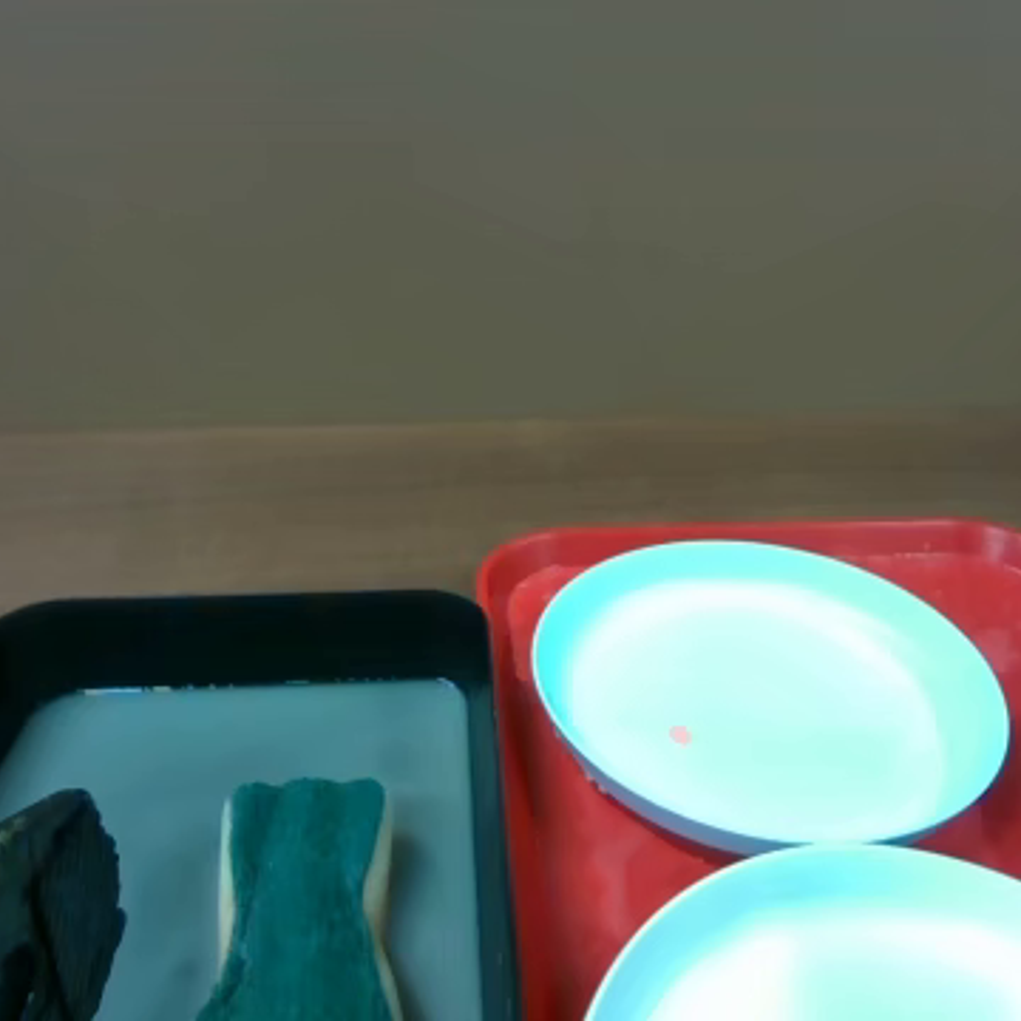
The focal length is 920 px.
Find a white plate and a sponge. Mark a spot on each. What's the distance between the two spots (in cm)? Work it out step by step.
White plate: pixel (778, 707), depth ≈ 37.8 cm
Sponge: pixel (304, 832), depth ≈ 27.3 cm
Difference across the image ≈ 16.5 cm
Depth difference = 37.8 - 27.3 = 10.5 cm
Total distance = √(difference across the image² + depth difference²) = √(16.5² + 10.5²) = 19.6 cm
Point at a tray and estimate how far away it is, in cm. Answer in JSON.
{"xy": [602, 866], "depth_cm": 30.5}
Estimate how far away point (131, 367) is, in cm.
58.0
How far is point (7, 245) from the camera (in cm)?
53.6
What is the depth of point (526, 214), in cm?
57.7
